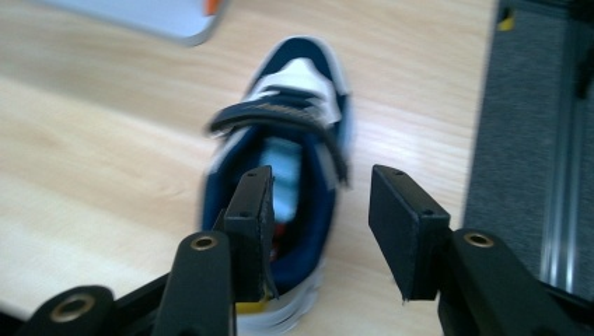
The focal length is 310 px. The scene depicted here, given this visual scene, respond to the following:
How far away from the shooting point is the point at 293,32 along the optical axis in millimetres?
298

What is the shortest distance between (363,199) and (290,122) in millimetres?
112

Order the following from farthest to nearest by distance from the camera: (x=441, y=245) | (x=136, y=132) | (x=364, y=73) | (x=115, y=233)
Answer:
(x=364, y=73)
(x=136, y=132)
(x=115, y=233)
(x=441, y=245)

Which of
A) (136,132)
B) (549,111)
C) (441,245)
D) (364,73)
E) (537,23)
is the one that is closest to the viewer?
(441,245)

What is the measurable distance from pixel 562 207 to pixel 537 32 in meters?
0.659

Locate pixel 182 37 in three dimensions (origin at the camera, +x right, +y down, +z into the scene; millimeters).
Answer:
(-107, -123, 286)

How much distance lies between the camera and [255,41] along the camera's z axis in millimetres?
295

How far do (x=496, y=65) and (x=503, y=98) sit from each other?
137 millimetres

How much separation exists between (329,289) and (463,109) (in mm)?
194

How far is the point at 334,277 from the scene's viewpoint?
22.4 centimetres

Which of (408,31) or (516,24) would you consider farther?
(516,24)

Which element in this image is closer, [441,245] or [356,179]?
[441,245]

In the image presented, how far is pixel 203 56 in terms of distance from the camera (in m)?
0.288

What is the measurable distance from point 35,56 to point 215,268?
34.8 centimetres

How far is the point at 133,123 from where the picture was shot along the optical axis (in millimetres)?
265

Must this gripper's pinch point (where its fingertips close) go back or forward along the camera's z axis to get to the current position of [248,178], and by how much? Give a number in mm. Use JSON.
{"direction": "back", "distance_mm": 18}

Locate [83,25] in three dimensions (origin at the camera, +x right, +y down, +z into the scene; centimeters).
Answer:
(-21.2, -14.1, 30.0)

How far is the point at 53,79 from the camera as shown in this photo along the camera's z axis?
0.917 feet

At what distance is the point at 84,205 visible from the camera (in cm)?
24.1

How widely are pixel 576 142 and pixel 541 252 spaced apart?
0.400 metres

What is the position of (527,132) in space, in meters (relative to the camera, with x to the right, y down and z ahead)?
(0.757, -0.116, 0.991)

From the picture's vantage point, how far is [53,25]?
300 millimetres

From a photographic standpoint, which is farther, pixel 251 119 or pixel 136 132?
pixel 136 132

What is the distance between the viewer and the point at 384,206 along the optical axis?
3.51 inches

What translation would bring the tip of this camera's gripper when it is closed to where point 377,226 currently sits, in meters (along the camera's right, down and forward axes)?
(0.016, 0.012, -0.018)

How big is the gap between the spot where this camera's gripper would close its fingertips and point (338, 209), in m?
0.134

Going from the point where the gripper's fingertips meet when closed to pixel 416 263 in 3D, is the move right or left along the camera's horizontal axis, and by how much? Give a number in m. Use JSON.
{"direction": "right", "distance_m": 0.020}
